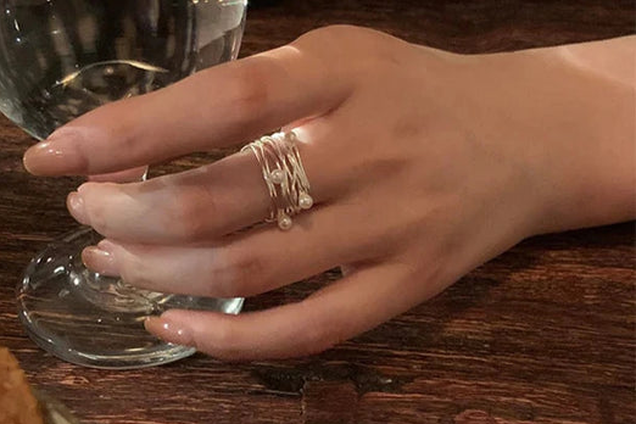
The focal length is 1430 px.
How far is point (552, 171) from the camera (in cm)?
35.6
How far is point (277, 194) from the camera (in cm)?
30.5
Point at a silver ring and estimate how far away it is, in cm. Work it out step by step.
Position in the image: (283, 177)
Edge pixels: (272, 134), (291, 226)
Span in the image = sqrt((291 - 272)^2 + (226 - 134)^2) = 94 px
True span ≈ 2.0 cm
Depth = focal length * true span / span in the image = 1430 * 2.0 / 94 = 30.4 cm
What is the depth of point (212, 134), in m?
0.29
